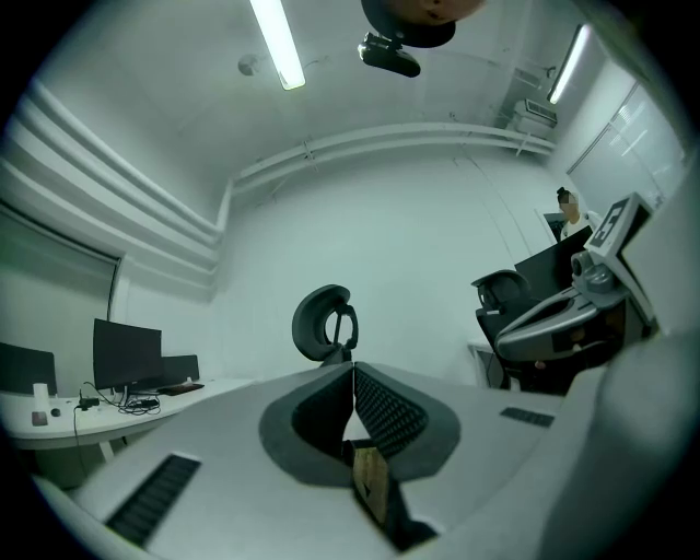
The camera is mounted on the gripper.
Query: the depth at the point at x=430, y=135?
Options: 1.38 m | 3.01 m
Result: 1.38 m
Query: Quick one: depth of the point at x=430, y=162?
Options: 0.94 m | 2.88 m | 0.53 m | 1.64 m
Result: 1.64 m
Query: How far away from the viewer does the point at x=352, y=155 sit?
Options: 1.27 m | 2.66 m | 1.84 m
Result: 1.84 m
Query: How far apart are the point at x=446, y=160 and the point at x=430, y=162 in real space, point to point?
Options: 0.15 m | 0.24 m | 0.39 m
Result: 0.24 m
